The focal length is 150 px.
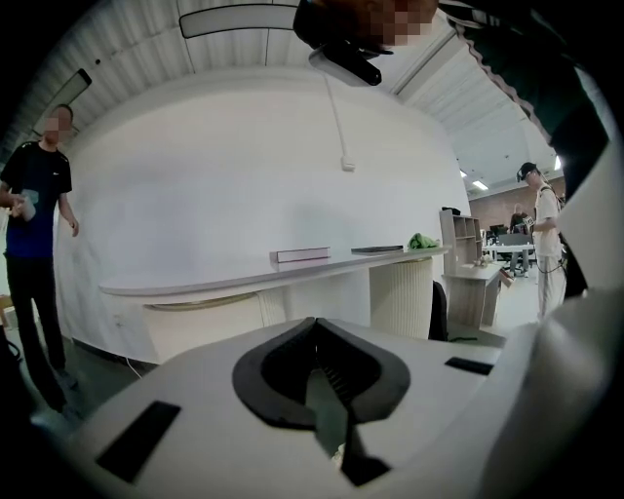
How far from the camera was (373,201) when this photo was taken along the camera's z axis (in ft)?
3.074

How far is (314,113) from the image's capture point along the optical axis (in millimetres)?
884

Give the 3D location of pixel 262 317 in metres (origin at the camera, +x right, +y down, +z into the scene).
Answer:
(-0.105, 0.154, 0.295)

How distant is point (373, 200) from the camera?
938 mm

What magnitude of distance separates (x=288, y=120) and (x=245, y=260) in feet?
3.220

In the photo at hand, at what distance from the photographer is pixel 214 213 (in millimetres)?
711

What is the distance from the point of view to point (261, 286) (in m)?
0.218

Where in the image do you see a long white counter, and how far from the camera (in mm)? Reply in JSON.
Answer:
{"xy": [284, 278], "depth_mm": 236}

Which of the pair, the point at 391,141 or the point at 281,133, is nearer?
the point at 281,133

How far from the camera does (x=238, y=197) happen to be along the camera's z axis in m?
0.744

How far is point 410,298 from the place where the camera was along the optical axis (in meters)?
0.479

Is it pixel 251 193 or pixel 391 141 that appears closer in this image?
pixel 251 193

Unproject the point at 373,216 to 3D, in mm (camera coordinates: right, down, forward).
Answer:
(419, -202, 929)

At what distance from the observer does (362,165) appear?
36.88 inches

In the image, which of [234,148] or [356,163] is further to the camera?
[356,163]

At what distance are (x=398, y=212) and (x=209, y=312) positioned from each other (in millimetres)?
1186

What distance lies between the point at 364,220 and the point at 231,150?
3.101 ft

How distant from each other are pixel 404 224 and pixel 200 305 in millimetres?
1213
